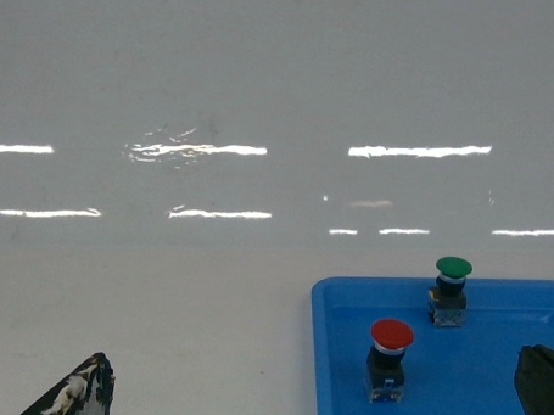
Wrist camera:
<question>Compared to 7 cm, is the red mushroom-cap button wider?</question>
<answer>No.</answer>
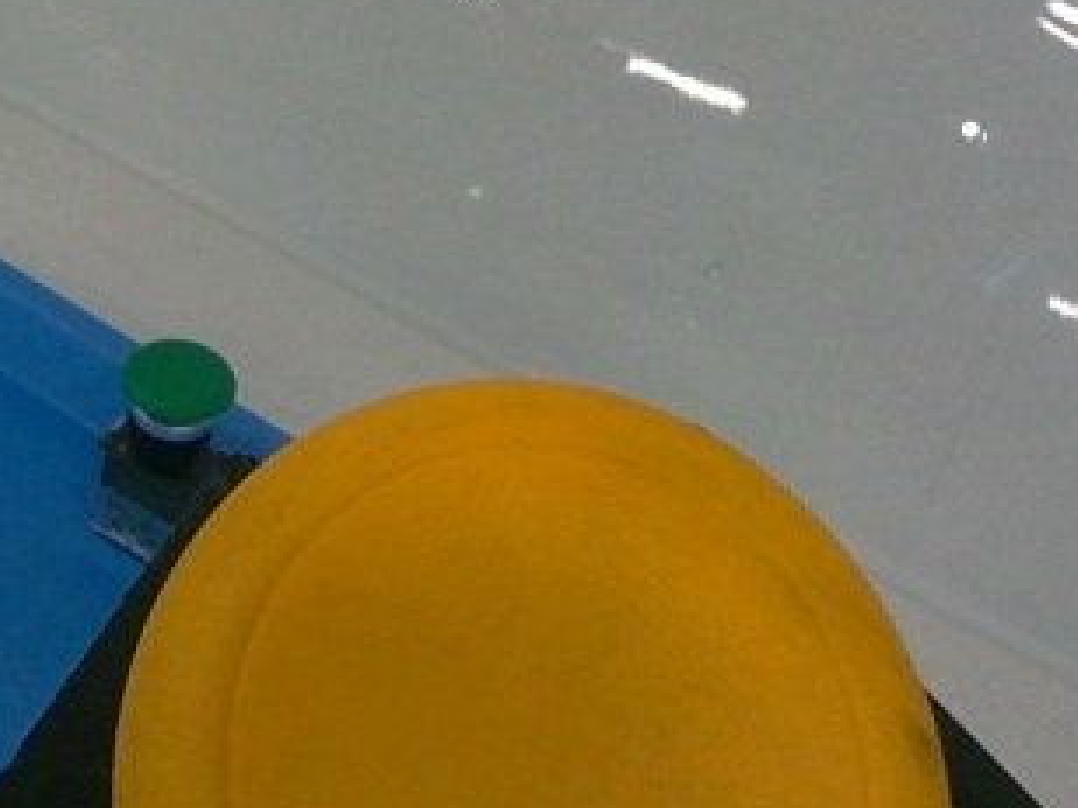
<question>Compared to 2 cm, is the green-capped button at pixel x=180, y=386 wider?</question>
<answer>Yes.</answer>
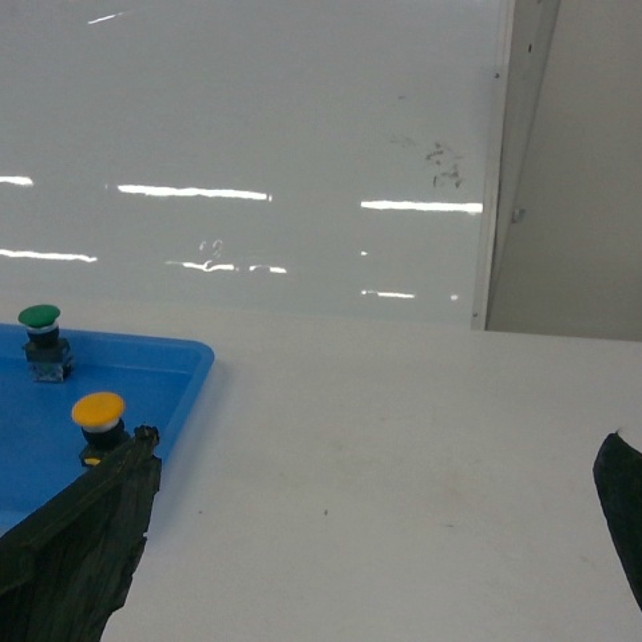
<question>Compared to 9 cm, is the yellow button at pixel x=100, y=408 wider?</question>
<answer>No.</answer>
